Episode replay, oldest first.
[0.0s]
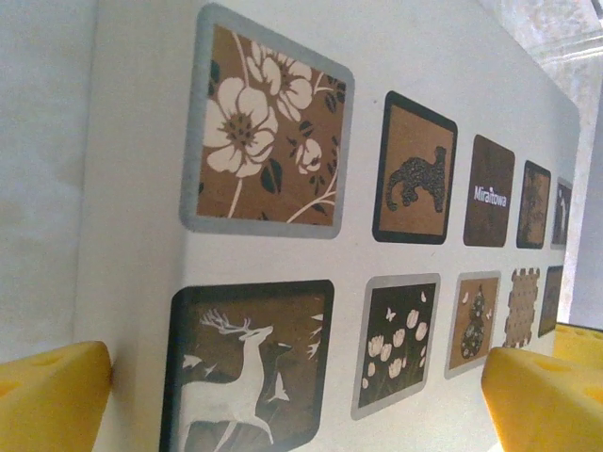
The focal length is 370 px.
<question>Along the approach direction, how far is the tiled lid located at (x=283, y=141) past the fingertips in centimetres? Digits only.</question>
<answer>0.7</answer>
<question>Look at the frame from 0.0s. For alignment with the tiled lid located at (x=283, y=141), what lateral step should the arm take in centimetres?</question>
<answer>0.3 to the left</answer>
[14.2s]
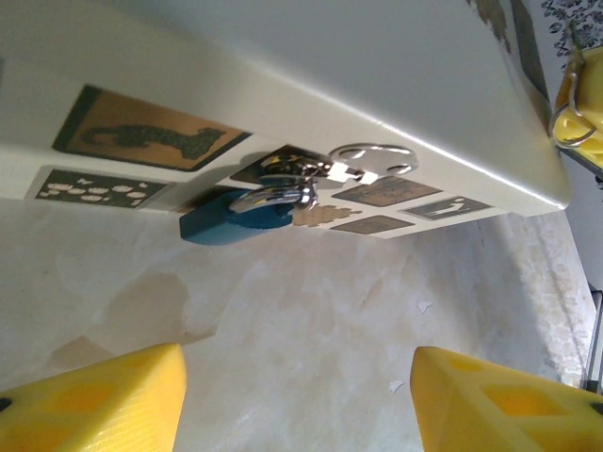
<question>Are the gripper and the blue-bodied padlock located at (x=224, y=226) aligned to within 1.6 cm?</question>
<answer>no</answer>
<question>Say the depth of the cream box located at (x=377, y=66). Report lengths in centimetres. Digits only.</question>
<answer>6.2</answer>
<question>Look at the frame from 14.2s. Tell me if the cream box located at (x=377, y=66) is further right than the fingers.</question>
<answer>yes</answer>
